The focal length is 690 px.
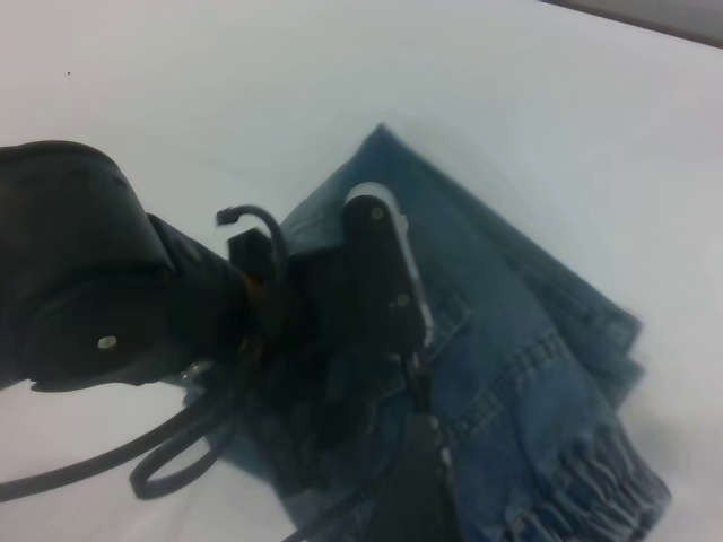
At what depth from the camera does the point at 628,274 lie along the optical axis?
16.85 inches

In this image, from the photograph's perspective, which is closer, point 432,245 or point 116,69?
point 432,245

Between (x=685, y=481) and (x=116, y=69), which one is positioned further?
(x=116, y=69)

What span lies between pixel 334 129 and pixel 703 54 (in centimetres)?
25.8

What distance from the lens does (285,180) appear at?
53.1 centimetres

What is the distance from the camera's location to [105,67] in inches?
24.53

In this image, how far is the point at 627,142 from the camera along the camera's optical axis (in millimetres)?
453

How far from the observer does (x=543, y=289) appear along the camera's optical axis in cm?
44.0

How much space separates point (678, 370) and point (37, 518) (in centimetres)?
45.6

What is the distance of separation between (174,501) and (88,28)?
17.19 inches

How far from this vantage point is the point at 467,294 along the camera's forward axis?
1.447 ft

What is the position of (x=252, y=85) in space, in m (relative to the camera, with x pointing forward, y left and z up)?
(0.567, 0.085, 0.158)

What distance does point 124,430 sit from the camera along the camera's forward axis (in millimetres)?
513

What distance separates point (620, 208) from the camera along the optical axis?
441 mm

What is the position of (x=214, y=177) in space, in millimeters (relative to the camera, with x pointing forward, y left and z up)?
(552, 113, 80)

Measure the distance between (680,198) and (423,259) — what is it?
0.16m

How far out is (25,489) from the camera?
527 millimetres

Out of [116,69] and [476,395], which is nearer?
[476,395]

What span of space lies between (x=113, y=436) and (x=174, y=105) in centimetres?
27.5

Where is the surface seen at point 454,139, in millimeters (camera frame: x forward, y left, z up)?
(493, -71, 99)

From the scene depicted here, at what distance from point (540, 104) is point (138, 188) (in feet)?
1.07
